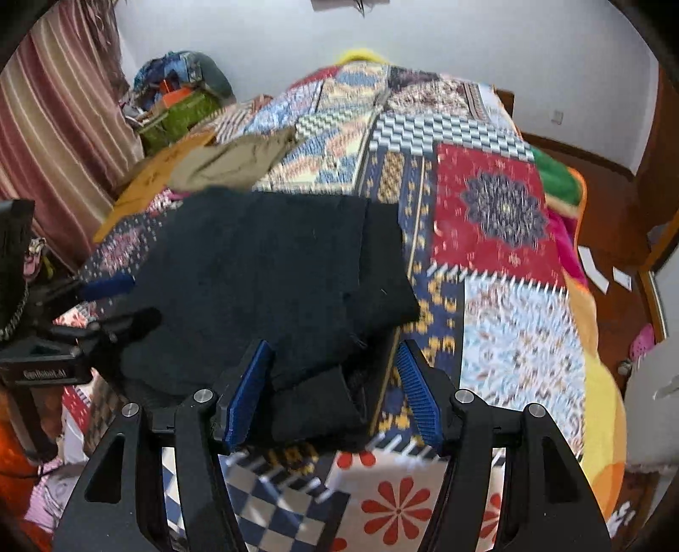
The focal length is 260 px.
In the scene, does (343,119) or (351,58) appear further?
(351,58)

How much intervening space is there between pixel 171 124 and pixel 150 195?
1.018m

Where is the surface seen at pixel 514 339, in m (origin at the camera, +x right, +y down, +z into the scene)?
(0.144, 0.046, 0.170)

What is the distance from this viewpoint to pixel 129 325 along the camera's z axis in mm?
121

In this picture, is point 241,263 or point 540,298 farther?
point 540,298

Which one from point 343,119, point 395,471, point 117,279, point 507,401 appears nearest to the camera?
point 395,471

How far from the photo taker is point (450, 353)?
0.568 ft

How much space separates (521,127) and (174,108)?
7.055 ft

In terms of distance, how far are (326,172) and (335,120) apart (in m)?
0.281

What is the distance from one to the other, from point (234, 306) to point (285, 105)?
26.21 inches

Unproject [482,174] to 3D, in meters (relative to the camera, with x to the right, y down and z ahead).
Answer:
(0.191, -0.138, 0.275)

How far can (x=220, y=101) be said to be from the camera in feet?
4.683

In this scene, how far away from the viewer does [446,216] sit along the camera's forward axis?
257 mm

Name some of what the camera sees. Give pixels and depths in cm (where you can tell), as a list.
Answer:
- striped curtain (64, 128)
- pants (263, 289): 14.8 cm

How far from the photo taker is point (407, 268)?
9.31 inches

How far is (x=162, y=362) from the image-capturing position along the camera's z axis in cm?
12.6

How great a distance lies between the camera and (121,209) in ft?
2.105

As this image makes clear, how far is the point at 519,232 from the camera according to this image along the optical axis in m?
0.236
